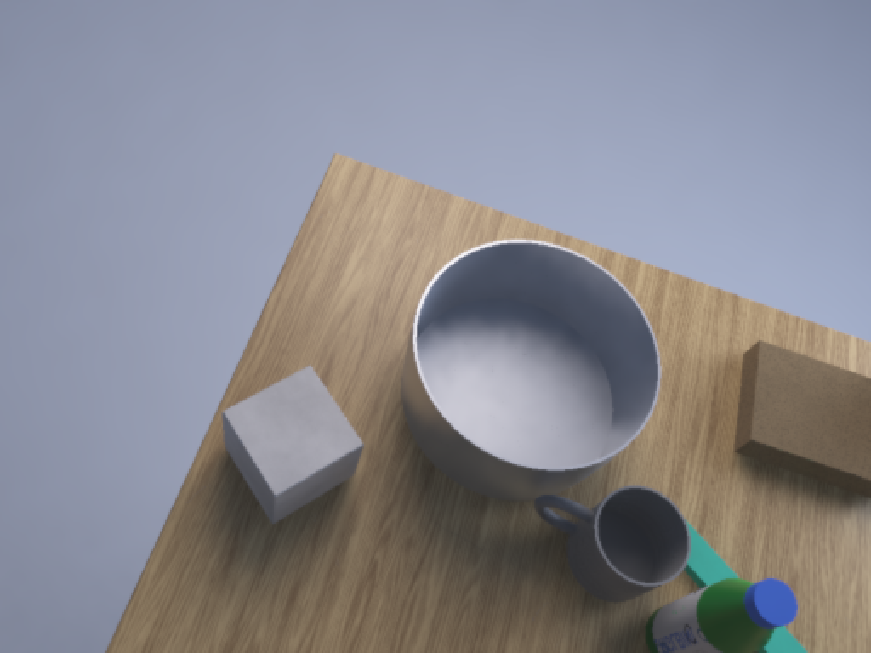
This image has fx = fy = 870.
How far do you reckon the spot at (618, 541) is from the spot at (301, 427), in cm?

roughly 28.2 cm

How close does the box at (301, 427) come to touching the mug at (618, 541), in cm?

roughly 14.3 cm

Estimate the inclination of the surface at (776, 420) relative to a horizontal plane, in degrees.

roughly 0°

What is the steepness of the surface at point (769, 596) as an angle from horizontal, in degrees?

roughly 0°

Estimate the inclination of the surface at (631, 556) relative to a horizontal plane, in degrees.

roughly 0°

